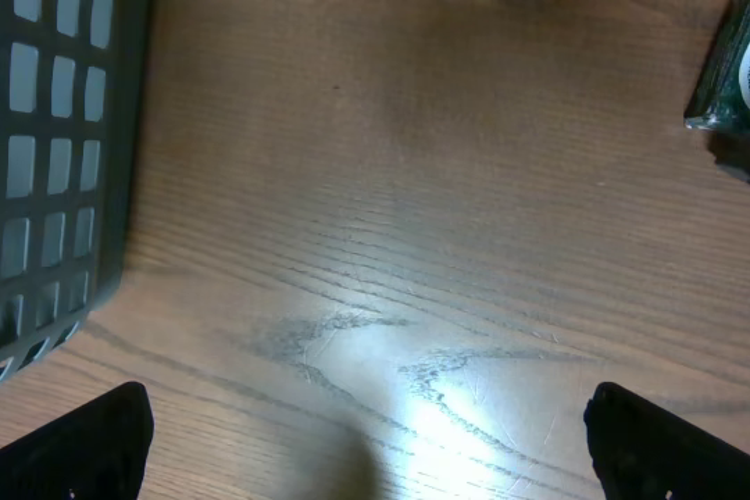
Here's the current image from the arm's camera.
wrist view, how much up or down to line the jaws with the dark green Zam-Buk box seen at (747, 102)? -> In end-effector coordinates, the vertical delta from the gripper's pointing axis to the dark green Zam-Buk box is 4.3 cm up.
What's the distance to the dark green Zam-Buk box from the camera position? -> The distance from the camera to the dark green Zam-Buk box comes out to 20.5 cm.
